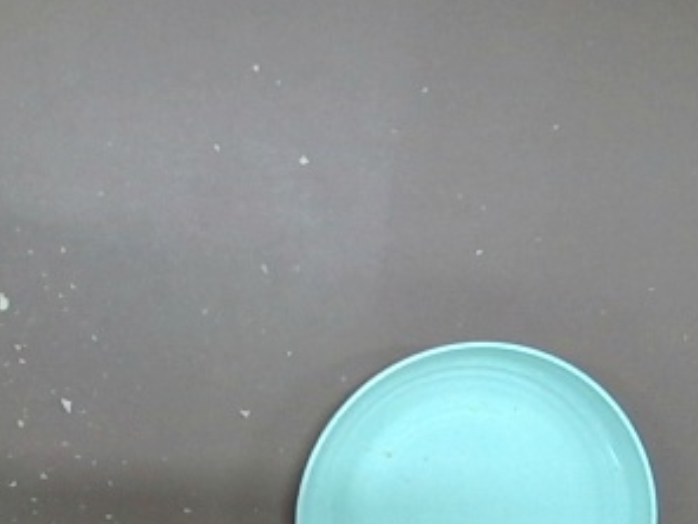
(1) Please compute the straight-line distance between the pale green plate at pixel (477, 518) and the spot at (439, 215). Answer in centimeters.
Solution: 16.9cm
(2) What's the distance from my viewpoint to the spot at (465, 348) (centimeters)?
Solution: 49.3cm
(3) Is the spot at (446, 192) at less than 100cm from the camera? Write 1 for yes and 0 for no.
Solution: 1
